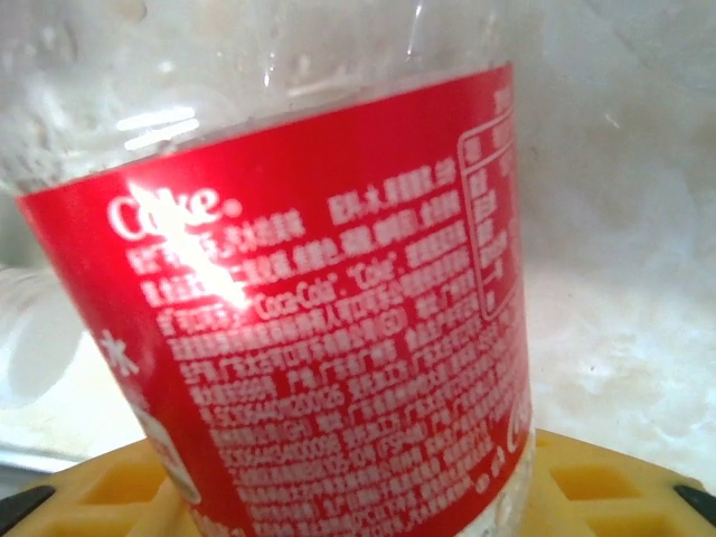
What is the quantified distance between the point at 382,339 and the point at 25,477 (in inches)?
8.48

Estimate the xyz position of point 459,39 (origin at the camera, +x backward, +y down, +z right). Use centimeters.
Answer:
(-13.6, -7.3, 3.1)

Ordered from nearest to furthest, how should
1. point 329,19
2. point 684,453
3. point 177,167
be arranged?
point 177,167
point 329,19
point 684,453

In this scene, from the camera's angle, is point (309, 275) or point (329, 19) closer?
point (309, 275)

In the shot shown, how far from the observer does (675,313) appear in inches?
6.16

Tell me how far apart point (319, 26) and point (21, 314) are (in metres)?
0.122

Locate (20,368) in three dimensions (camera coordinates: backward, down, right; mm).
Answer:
(-126, 28, -98)

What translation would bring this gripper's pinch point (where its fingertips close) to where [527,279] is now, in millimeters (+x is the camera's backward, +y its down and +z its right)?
(-61, -33, 59)

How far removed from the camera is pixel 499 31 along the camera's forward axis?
0.435 feet

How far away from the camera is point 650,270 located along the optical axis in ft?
0.499

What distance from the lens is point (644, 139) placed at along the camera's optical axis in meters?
0.140

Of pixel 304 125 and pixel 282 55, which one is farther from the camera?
pixel 282 55

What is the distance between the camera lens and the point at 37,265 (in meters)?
0.158

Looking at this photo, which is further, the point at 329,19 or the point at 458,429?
the point at 329,19

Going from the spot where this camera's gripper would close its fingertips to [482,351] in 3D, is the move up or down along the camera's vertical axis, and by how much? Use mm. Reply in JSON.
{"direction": "up", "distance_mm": 25}

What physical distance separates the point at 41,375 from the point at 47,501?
0.092 m

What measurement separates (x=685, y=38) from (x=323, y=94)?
111 mm

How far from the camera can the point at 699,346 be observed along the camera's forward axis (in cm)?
16.0

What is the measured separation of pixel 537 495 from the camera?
0.203 ft

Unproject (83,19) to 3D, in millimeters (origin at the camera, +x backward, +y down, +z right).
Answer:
(-133, -78, -84)

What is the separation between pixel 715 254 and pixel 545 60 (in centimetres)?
8.9

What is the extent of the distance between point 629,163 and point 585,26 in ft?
0.147

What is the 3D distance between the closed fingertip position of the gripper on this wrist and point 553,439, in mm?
38

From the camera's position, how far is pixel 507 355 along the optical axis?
63 mm

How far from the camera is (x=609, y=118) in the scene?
138mm

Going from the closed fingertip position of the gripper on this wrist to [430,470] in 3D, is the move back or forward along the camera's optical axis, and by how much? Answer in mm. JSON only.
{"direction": "back", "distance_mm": 37}

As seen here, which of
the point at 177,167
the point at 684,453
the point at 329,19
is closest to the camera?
the point at 177,167
